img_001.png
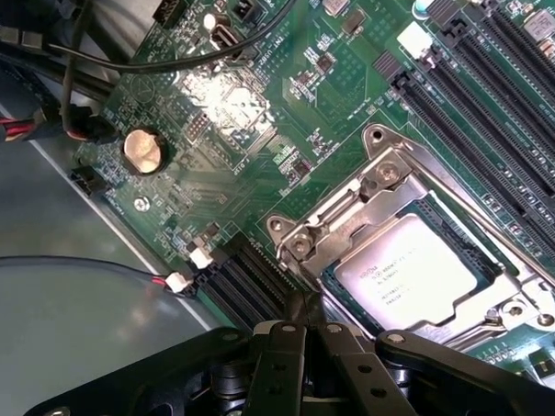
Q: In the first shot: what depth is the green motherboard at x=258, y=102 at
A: Roughly 14.6 cm
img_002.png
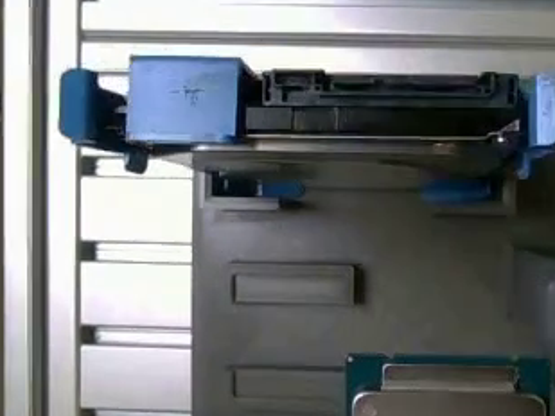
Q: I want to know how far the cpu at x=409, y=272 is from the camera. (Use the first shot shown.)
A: Roughly 14.0 cm
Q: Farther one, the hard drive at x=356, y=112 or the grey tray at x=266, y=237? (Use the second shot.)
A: The grey tray
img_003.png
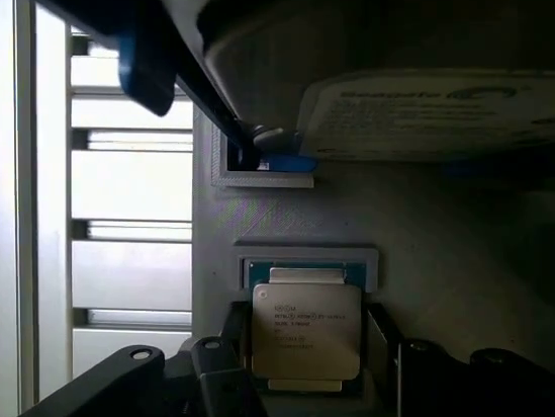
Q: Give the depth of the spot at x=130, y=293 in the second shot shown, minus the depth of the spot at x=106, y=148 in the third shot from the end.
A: 16.1 cm
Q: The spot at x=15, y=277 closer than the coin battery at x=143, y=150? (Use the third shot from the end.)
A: Yes
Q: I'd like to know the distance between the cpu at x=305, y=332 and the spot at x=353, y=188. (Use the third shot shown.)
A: Roughly 5.9 cm
